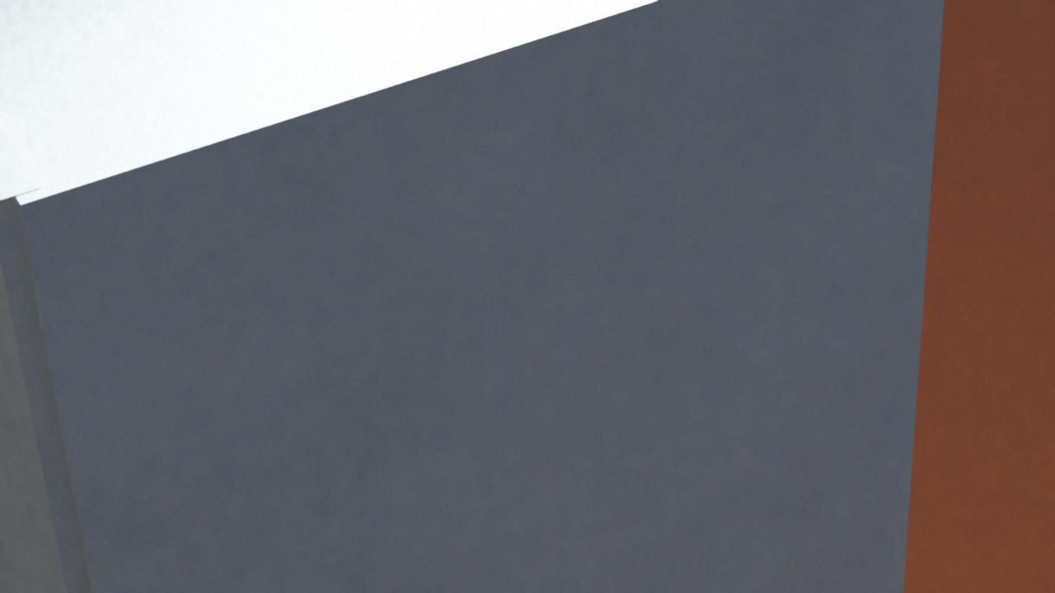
> From the camera, how far is the surface at (347, 537)?
[A] 0.82m
[B] 1.76m
[A]
> From the camera, how far is the surface at (931, 326)?
[A] 8.03m
[B] 2.84m
[C] 1.69m
[D] 4.77m
[B]
> From the camera, how far is the surface at (476, 142)?
[A] 2.93m
[B] 0.76m
[C] 1.49m
[B]
> From the camera, how far is the surface at (412, 509)?
[A] 0.40m
[B] 0.19m
[C] 0.83m
[C]
> From the camera, how far is the surface at (936, 193)?
[A] 1.01m
[B] 2.99m
[C] 1.74m
[B]
